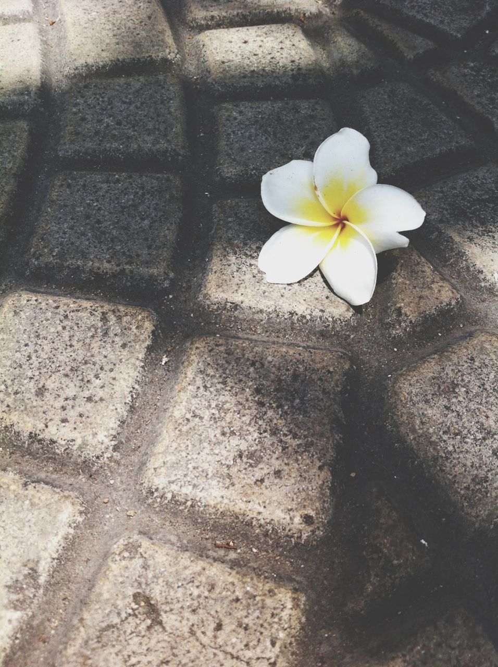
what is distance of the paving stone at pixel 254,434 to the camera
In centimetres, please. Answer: about 38.8 centimetres
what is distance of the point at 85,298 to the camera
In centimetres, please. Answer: about 42.8 centimetres
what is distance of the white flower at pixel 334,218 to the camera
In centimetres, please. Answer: about 42.7 centimetres
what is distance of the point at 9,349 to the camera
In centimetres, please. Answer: about 41.2 centimetres
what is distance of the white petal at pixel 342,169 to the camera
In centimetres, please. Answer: about 42.9 centimetres
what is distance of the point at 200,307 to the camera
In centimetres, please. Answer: about 42.4 centimetres
